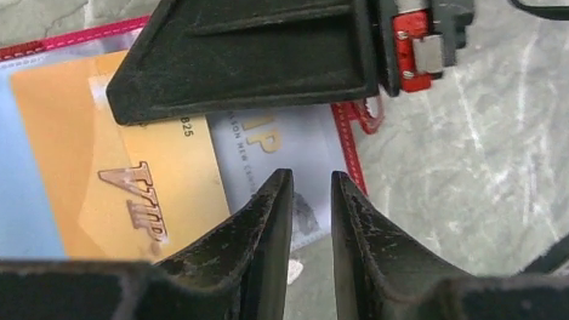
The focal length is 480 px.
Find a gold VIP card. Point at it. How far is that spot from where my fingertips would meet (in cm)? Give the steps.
Where the fingertips would meet: at (319, 183), depth ≈ 14.9 cm
Gold VIP card: at (135, 192), depth ≈ 15.4 cm
Ahead = object depth - fingertip depth = 15.4 - 14.9 = 0.5 cm
Right of the fingertips ≈ -6.0 cm
Down from the fingertips ≈ 0.4 cm
Straight-line distance = sqrt(ahead^2 + right^2 + down^2) = sqrt(0.5^2 + (-6.0)^2 + 0.4^2) = 6.0 cm
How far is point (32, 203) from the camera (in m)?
0.144
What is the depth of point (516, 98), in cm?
26.0
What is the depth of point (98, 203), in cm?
15.2
